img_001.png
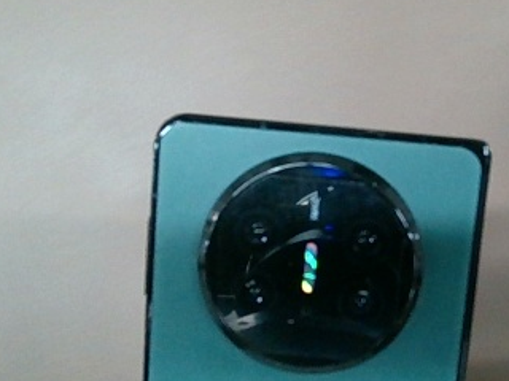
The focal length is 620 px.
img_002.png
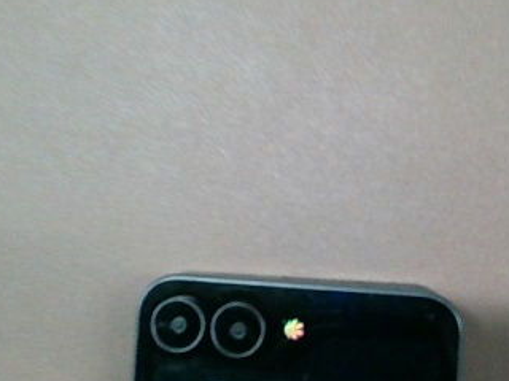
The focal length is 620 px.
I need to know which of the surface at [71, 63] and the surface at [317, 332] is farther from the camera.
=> the surface at [71, 63]
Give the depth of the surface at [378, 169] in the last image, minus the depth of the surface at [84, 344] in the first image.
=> -5.7 inches
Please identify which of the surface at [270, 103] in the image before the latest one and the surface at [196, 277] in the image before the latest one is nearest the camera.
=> the surface at [196, 277] in the image before the latest one
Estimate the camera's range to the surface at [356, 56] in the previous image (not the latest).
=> around 11.0 inches
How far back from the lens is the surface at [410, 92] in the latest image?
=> around 5.7 inches
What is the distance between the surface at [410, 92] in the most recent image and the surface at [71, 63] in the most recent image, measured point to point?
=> around 3.4 inches
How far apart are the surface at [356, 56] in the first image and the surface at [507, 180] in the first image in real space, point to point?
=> around 3.5 inches
